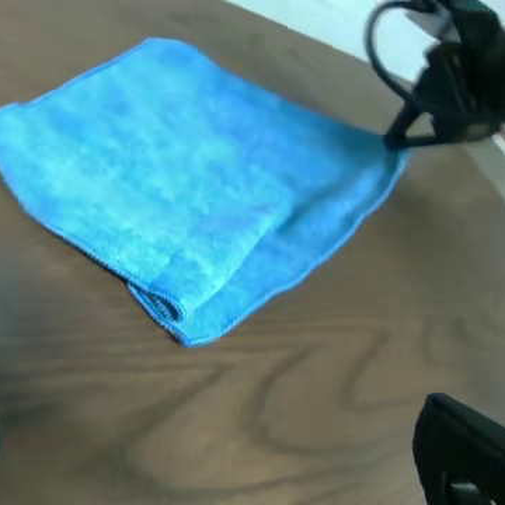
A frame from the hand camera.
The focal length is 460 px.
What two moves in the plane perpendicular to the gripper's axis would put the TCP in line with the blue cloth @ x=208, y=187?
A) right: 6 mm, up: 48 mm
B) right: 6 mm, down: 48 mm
B) right: 6 mm, down: 48 mm
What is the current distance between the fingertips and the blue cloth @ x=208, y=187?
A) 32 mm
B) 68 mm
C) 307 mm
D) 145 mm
C) 307 mm
